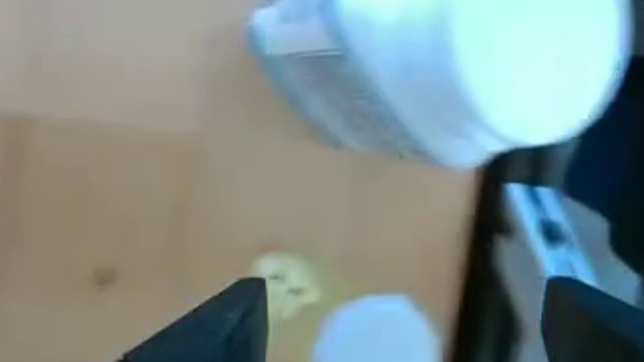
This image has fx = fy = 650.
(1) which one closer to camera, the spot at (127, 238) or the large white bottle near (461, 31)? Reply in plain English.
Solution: Checking the spot at (127, 238) against the large white bottle near (461, 31), the one with less depth is the large white bottle near (461, 31).
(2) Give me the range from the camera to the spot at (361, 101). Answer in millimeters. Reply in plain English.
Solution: From the viewpoint of this photo, the spot at (361, 101) is 137 mm away.
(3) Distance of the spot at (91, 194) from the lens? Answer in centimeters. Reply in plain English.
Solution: The depth of the spot at (91, 194) is 15.2 cm.
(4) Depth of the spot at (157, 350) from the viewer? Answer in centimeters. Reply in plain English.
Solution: In this image, the depth of the spot at (157, 350) is roughly 7.6 cm.
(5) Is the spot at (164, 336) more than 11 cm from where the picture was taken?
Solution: nope
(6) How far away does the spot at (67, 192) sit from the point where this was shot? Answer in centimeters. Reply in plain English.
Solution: From where the picture was taken, the spot at (67, 192) is about 15.0 cm away.
